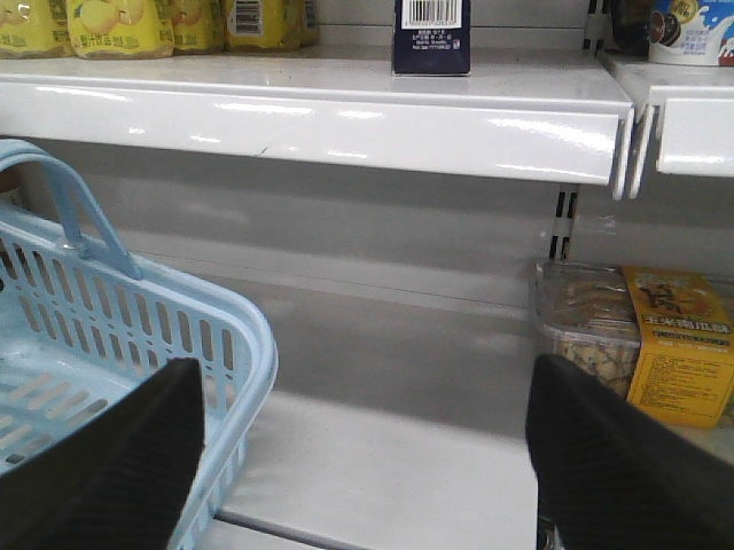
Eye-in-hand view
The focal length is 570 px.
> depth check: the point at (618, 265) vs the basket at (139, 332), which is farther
the point at (618, 265)
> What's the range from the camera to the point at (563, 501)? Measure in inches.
4.0 in
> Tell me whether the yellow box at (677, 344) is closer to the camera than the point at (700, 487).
no
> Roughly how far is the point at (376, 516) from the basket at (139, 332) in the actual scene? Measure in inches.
8.8 in
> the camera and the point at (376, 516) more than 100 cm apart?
no
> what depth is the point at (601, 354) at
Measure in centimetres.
48.3 cm
